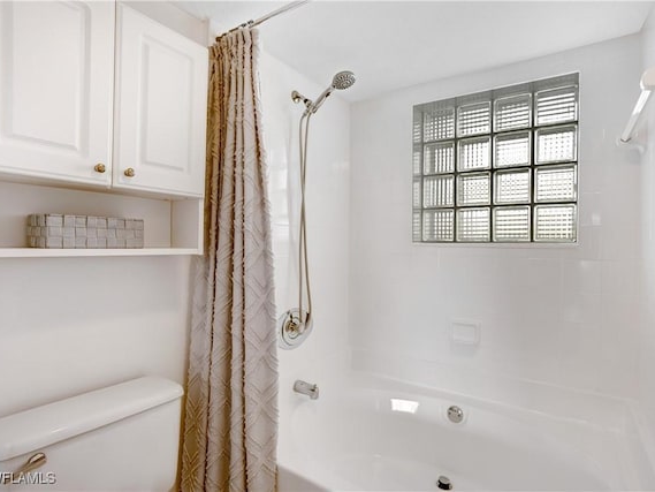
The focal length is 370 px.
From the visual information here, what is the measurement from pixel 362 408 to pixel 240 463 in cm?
87

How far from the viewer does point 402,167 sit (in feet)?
7.19

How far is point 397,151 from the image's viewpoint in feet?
7.23

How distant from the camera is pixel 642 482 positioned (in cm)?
118

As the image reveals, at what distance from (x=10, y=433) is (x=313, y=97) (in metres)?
1.89

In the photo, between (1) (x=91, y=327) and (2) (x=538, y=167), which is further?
(2) (x=538, y=167)

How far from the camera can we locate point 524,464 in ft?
5.23

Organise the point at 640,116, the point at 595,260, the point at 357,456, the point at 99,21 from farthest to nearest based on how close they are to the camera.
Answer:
the point at 357,456
the point at 595,260
the point at 640,116
the point at 99,21

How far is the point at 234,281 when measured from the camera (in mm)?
1393

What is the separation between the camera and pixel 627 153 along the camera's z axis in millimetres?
1576

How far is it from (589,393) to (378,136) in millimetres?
1739

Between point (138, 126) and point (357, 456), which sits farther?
point (357, 456)

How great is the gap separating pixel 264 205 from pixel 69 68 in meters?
0.67

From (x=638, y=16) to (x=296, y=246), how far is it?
5.81 feet

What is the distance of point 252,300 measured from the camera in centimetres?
136

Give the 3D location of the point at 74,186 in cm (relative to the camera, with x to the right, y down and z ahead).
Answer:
(-75, -18, 114)

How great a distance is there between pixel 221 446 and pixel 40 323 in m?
0.75

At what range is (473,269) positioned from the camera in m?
1.94

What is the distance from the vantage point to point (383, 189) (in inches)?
88.5

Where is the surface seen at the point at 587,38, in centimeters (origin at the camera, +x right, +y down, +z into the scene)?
(117, -93, 161)

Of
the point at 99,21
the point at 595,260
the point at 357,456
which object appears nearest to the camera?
the point at 99,21

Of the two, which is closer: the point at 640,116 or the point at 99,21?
the point at 99,21

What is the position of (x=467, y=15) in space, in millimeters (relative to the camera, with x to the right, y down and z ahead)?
(568, -929, 1461)
